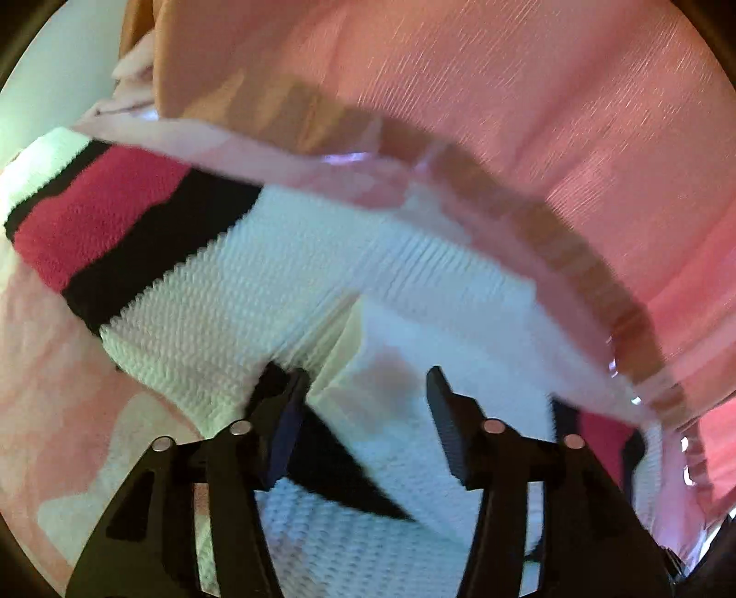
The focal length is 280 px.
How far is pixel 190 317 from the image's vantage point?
110 millimetres

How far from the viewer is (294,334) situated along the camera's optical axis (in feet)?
0.41

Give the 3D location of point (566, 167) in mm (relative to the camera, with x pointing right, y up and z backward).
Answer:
(178, 116, -184)

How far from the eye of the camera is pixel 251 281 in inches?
5.21

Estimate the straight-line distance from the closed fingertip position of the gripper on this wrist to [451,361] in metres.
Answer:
0.05

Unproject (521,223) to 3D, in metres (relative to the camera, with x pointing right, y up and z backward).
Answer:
(0.163, 0.078, -0.256)

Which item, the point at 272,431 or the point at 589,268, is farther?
the point at 589,268

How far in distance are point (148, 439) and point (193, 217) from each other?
120 mm

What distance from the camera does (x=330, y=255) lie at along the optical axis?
15.9 cm

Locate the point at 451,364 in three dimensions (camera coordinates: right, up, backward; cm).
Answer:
(4.7, -3.7, -14.8)

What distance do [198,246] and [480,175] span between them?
23.2cm

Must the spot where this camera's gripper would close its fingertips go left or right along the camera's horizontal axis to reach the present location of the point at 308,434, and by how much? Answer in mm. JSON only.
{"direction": "left", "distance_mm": 23}

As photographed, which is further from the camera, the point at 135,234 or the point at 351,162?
the point at 351,162

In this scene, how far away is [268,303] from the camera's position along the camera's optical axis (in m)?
0.13

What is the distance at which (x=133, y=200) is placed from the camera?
0.398ft

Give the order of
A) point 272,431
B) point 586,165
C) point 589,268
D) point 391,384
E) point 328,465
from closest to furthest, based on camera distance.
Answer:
point 272,431 → point 328,465 → point 391,384 → point 586,165 → point 589,268

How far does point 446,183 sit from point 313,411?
0.24 m

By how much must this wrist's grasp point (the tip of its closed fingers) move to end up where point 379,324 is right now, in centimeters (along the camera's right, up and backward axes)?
(0.7, 2.2, -1.3)

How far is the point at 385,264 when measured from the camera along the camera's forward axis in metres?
0.17

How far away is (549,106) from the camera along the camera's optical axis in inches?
5.82

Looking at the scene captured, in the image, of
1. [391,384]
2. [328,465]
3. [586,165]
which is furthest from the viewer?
[586,165]

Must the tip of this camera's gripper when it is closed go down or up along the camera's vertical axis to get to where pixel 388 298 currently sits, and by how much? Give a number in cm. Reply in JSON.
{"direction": "up", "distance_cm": 3.4}

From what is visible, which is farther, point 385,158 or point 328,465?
point 385,158

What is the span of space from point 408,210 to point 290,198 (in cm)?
11.1

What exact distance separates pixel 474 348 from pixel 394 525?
111mm

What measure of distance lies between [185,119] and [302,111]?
0.12 meters

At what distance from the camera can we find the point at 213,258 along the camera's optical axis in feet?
0.43
